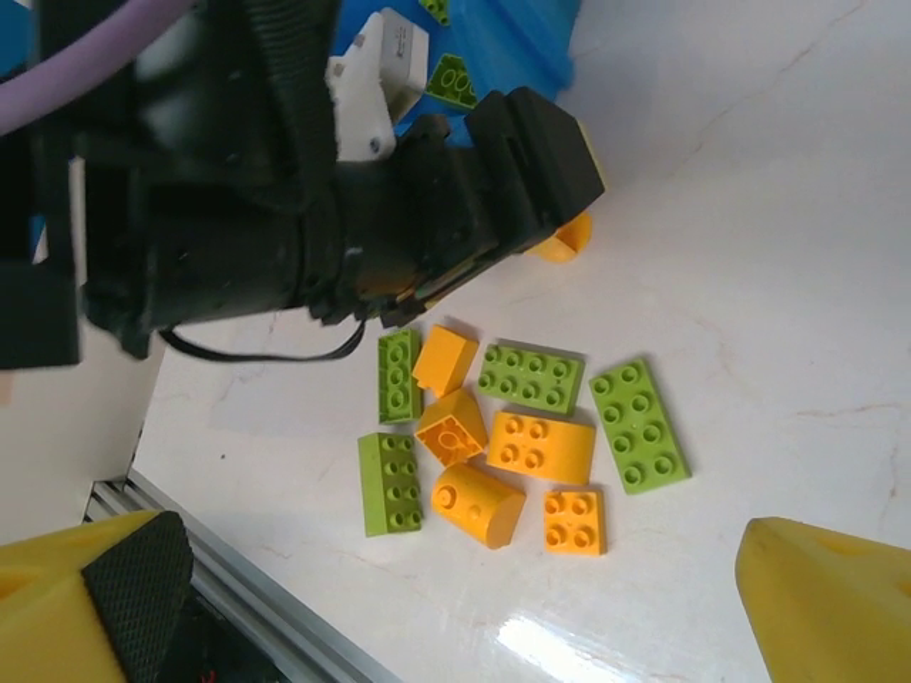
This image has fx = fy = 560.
**If this image were rotated a full 360 degrees, on which side of the green brick seen at (649, 461) would the orange block seen at (476, 501) be, right or left? Answer in JSON.**
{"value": "left"}

**Asked to hand over the left-hand one of the two as seen in the picture, which would you give, the orange block seen at (476, 501) or the green brick seen at (649, 461)? Answer in JSON.**
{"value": "the orange block"}

